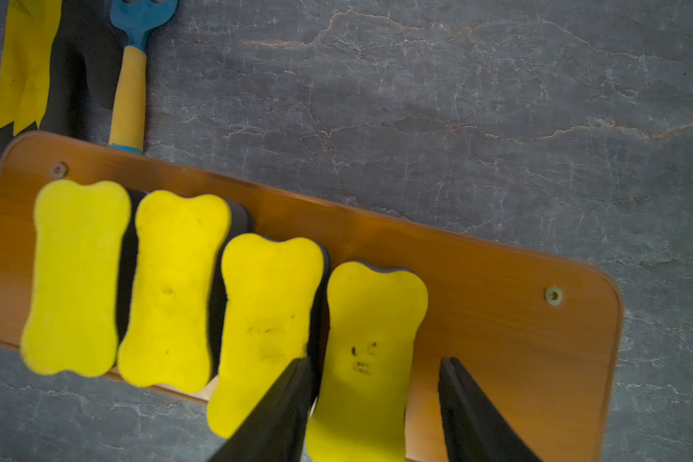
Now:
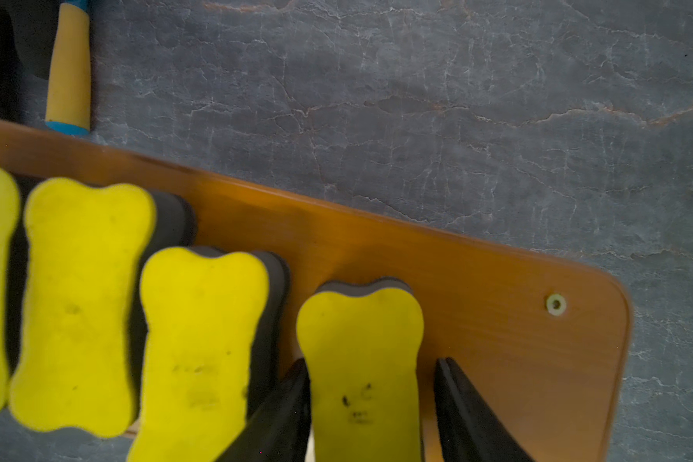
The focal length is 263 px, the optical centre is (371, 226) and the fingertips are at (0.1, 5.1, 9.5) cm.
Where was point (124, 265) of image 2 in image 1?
[207, 256]
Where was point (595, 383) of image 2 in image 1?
[591, 367]
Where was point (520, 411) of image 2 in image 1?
[519, 388]
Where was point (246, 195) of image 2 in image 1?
[293, 204]
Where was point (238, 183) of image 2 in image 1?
[287, 194]
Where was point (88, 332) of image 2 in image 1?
[179, 308]
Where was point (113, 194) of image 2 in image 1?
[201, 202]
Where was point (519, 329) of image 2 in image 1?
[521, 316]
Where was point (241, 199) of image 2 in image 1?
[289, 207]
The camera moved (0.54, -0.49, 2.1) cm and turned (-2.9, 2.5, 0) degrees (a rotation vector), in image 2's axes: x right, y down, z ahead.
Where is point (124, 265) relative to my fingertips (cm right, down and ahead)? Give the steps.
Same point in image 1: (207, 256)
Lens distortion: small
With the camera's turn undone = (207, 256) rotated by (2.9, -2.5, 0) degrees = (191, 243)
Shift in x = 191 - 124 = 67 px
Pixels from centre = 191 - 371 = -180 px
Depth = (focal length · move right - pixels from centre · move ahead) / shift = (263 · 0.54 - (-180) · 2.1) / 67 = (142.02 - (-378)) / 67 = 520.02 / 67 = 7.8 cm
Right of the camera = (x - centre x) · depth / focal length = (124 - 371) · 7.8 / 263 = -7.3 cm
Down from the camera = (y - centre y) · depth / focal length = (265 - 226) · 7.8 / 263 = 1.2 cm
From the fingertips = (right, down, depth) - fingertips = (-7.3, 1.2, 7.8) - (0.1, 5.1, 9.5) = (-7.4, -3.9, -1.7) cm
Is that point where the fingertips would close? no
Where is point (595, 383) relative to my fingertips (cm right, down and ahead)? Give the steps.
Same point in image 1: (591, 367)
Lens distortion: small
With the camera's turn undone = (591, 367) rotated by (2.9, -2.5, 0) degrees = (567, 346)
Shift in y = 346 - 383 = -37 px
Pixels from centre = 346 - 226 = 120 px
Depth = (focal length · move down - pixels from centre · move ahead) / shift = (263 · (-0.49) - 120 · 2.1) / (-37) = (-128.87 - 252) / (-37) = -380.87 / (-37) = 10.3 cm
Right of the camera ≈ 8.8 cm
Down from the camera ≈ 5.8 cm
From the fingertips = (right, down, depth) - fingertips = (8.8, 5.8, 10.3) - (0.1, 5.1, 9.5) = (8.7, 0.7, 0.8) cm
Is that point where the fingertips would close? no
